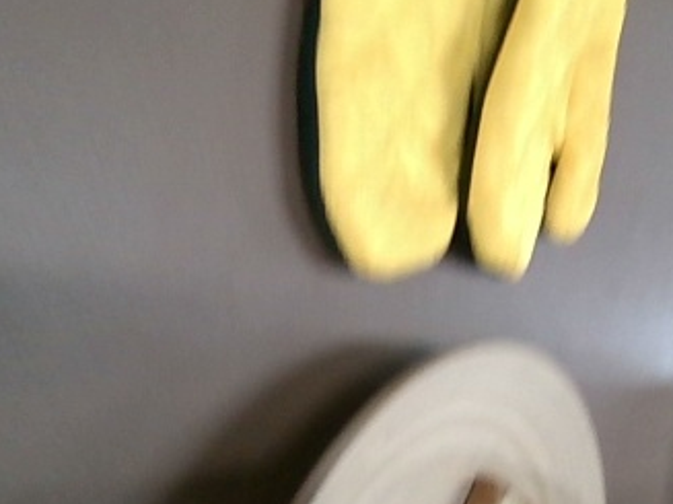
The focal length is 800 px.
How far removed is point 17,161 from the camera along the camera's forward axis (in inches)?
8.97

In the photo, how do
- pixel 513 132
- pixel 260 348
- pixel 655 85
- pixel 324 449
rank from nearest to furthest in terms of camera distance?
pixel 260 348 < pixel 324 449 < pixel 513 132 < pixel 655 85

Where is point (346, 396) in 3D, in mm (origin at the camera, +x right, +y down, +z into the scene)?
(5, 60, 330)

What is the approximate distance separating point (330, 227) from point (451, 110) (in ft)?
0.26

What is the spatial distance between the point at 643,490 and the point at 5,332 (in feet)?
1.77

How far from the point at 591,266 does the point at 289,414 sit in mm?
277

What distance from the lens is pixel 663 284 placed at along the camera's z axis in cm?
61.3

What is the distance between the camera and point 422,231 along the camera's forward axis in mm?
330

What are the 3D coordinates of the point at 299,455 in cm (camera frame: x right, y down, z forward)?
(-1.4, 7.9, 31.0)

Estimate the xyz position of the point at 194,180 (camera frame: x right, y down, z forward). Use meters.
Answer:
(-0.044, -0.023, 0.270)

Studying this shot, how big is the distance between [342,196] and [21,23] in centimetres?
11.6

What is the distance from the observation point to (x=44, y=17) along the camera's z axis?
232mm

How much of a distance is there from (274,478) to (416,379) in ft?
0.21

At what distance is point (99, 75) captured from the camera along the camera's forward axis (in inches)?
9.63

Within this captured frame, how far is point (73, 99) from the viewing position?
0.783 feet

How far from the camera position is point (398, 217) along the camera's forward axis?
0.32 m

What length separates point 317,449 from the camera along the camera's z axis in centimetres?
31.8

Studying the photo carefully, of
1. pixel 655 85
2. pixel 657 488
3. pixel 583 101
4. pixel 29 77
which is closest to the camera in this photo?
pixel 29 77

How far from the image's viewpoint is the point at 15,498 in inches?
9.01

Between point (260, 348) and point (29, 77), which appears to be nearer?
point (29, 77)

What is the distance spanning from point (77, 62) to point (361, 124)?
0.338 feet

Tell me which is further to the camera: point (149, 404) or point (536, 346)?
point (536, 346)

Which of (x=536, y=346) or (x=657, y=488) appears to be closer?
(x=536, y=346)
